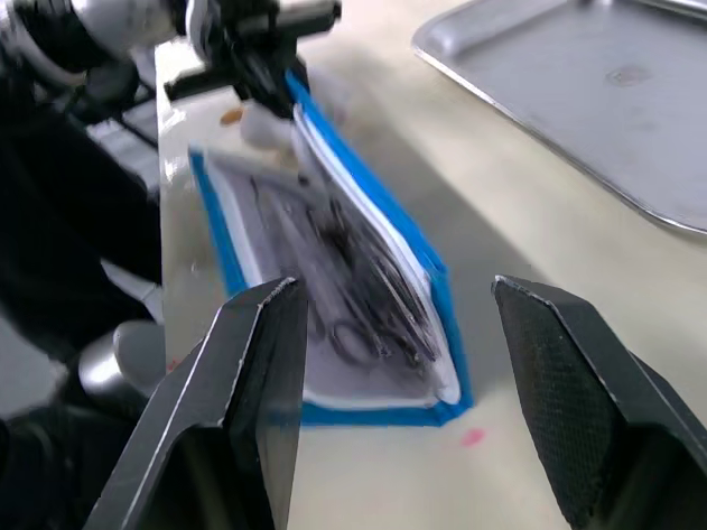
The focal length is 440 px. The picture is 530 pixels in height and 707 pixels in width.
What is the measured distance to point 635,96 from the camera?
10.35 inches

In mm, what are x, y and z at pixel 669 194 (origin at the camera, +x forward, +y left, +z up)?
(203, -146, 33)

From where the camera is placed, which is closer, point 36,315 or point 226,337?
point 226,337

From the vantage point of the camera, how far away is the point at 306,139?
0.220 meters

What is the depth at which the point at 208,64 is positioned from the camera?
0.892 ft

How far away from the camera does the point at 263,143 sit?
1.053 feet

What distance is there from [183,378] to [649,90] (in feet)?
1.020

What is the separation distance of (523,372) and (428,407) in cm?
9.5

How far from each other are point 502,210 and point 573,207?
34mm

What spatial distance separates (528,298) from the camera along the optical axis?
8.4 centimetres

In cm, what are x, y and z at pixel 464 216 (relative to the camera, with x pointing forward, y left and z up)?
(23.6, -5.9, 2.6)

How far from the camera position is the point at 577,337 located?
0.220 ft

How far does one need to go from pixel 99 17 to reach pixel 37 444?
0.985 feet

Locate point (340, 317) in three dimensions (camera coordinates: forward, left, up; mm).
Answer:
(196, 6, -23)

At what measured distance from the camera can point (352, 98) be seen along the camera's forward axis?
1.147 feet

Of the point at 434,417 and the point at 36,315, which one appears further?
the point at 36,315

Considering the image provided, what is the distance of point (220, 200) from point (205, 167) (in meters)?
0.024

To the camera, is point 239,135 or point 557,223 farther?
point 239,135

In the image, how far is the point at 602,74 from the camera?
28.5 cm

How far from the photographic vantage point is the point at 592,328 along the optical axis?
6.9 cm

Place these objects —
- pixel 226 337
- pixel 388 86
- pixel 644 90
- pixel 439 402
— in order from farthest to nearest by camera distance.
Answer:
pixel 388 86
pixel 644 90
pixel 439 402
pixel 226 337

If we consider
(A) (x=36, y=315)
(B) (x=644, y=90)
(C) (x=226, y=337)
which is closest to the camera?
(C) (x=226, y=337)

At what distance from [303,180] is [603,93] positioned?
7.70 inches
